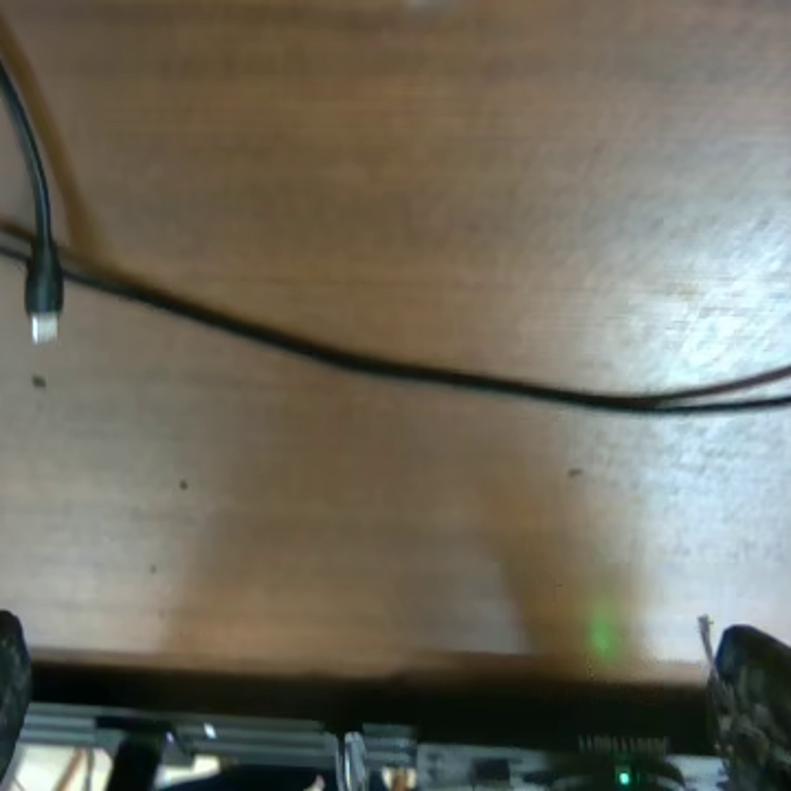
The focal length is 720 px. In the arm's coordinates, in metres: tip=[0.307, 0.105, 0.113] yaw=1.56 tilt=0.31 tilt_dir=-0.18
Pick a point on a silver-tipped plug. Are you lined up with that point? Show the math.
Silver-tipped plug: pixel (47, 319)
Going straight down, the gripper lands at: (404, 214)
Offset right in the picture ≈ -0.107 m
Offset up in the picture ≈ -0.037 m
Picture right, in the arm's axes = (cos(yaw), sin(yaw)) = (cos(1.56), sin(1.56)) = (0.011, 1.000)
Picture up, in the arm's axes = (-sin(yaw), cos(yaw)) = (-1.000, 0.011)
Move = offset right * picture right + offset up * picture up = -0.107 * (0.011, 1.000) + (-0.037) * (-1.000, 0.011) = (0.036, -0.107) m
Target = tip + move = (0.307, 0.105) + (0.036, -0.107) = (0.343, -0.002) m
Length of the move = sqrt(0.036^2 + (-0.107)^2) = 0.113 m
Lined up (within 0.02 m)? 0.113 >= 0.02, so no
